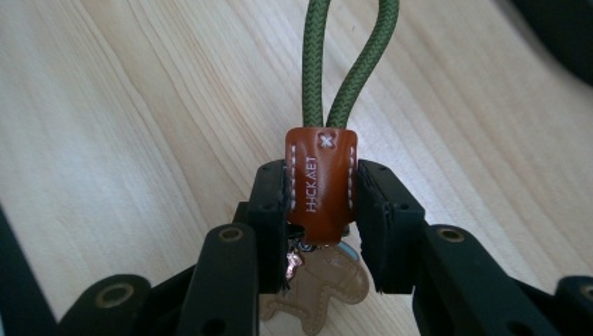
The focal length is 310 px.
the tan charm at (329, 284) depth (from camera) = 13 cm.
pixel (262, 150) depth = 16 cm.
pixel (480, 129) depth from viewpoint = 15 cm.
